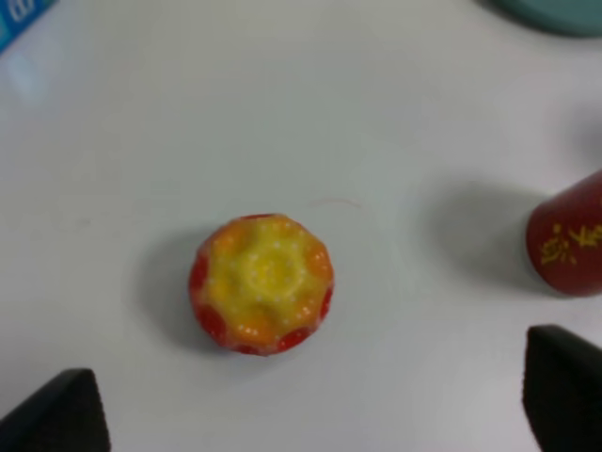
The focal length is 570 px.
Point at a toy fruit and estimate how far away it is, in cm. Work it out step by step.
Location: (261, 282)
Edges: (188, 284), (334, 284)
Size in pixels = 334 - 188 = 146 px
True size ≈ 6.7 cm
Distance from the camera = focal length * true size / size in pixels = 570 * 6.7 / 146 = 26.2 cm
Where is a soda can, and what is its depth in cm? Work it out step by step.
Location: (567, 235)
Edges: (563, 192), (563, 292)
Size in pixels = 292 - 192 = 100 px
True size ≈ 5.8 cm
Distance from the camera = focal length * true size / size in pixels = 570 * 5.8 / 100 = 33.1 cm
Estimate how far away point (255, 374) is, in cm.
28.9
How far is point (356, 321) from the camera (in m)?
0.308
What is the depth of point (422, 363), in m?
0.308
